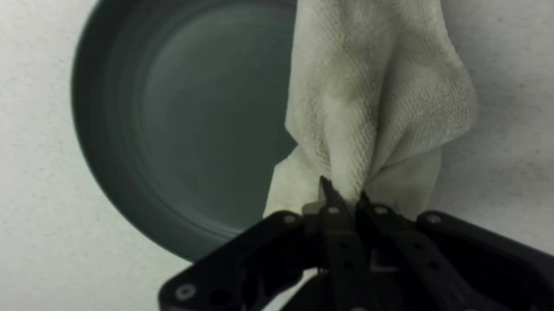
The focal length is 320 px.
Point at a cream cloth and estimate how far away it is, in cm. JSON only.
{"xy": [341, 91], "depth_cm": 15.3}
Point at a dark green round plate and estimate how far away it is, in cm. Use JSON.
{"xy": [204, 116], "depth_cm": 25.0}
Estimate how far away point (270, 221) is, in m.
0.12
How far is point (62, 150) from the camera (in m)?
0.29
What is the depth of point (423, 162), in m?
0.17
